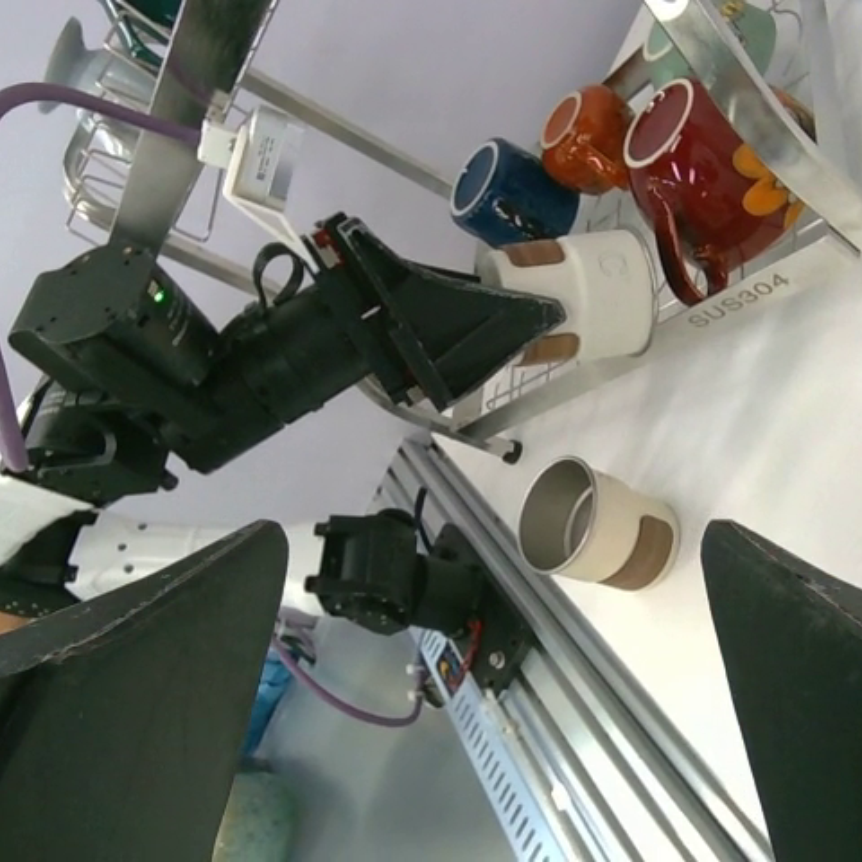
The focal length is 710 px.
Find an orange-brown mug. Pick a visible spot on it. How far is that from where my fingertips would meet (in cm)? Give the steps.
Where the fingertips would meet: at (492, 532), depth ~ 14.9 cm
Orange-brown mug: at (584, 133), depth ~ 54.1 cm
Forward = object depth - fingertip depth = 54.1 - 14.9 = 39.2 cm
Right of the fingertips ~ 6.1 cm
Down from the fingertips ~ -25.5 cm
Total distance = sqrt(forward**2 + right**2 + down**2) = sqrt(39.2**2 + 6.1**2 + (-25.5)**2) = 47.2 cm
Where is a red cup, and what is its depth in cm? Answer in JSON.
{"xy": [715, 207], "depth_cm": 39.7}
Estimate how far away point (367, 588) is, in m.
0.53
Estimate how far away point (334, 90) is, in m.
0.72
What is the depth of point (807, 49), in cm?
41.4
